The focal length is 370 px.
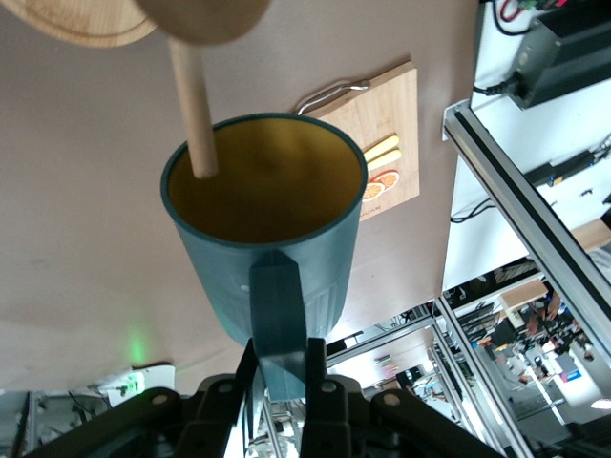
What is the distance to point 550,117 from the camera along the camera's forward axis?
2.345 ft

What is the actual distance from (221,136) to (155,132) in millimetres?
296

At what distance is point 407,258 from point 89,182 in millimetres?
869

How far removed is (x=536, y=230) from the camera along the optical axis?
47.4cm

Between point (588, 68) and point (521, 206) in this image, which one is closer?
point (521, 206)

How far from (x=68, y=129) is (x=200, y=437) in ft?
1.337

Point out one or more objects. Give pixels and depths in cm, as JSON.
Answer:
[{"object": "cup", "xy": [272, 248], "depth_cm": 13.3}]

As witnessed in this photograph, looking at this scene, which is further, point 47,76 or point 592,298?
point 592,298

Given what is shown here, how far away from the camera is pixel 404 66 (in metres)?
0.464

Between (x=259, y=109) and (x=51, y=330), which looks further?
(x=51, y=330)

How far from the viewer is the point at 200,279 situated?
16.7 cm

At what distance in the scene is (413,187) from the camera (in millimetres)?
717

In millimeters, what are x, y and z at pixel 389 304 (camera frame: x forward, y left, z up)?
(1509, -328, -292)

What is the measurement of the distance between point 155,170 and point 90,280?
11.24 inches

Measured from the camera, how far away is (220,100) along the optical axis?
42.3 cm

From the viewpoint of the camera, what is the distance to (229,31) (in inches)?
4.57

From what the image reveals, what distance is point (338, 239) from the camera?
0.147m

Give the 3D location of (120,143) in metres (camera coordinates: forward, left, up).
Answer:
(0.424, 0.216, 0.103)
